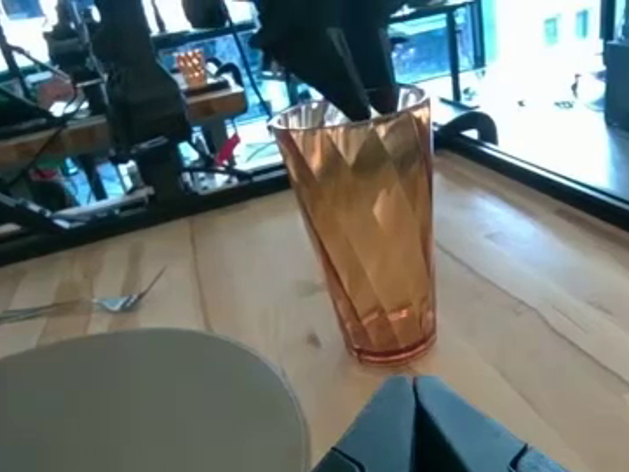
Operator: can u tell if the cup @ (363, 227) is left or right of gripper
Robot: The side of the gripper that the cup @ (363, 227) is on is the left.
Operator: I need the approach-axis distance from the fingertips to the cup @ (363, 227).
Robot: The remaining forward travel before the fingers are even with the cup @ (363, 227) is 8.6 inches.
